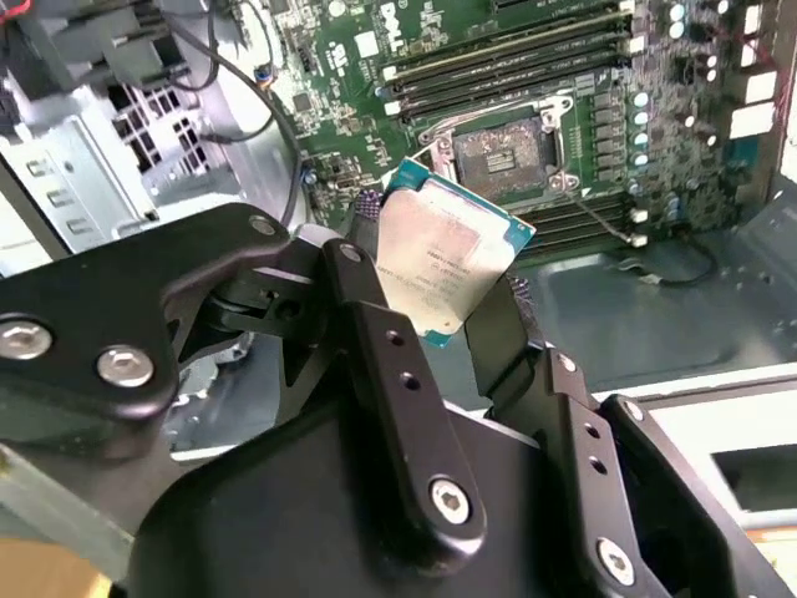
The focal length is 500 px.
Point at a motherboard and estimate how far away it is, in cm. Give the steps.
Location: (546, 105)
Endpoints: (295, 125), (771, 125)
Span in pixels = 771 - 295 = 476 px
True span ≈ 29.8 cm
Depth = focal length * true span / span in pixels = 500 * 29.8 / 476 = 31.3 cm
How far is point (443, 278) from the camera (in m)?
0.150
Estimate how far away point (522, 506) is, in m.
0.076
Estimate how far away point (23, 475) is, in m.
0.058
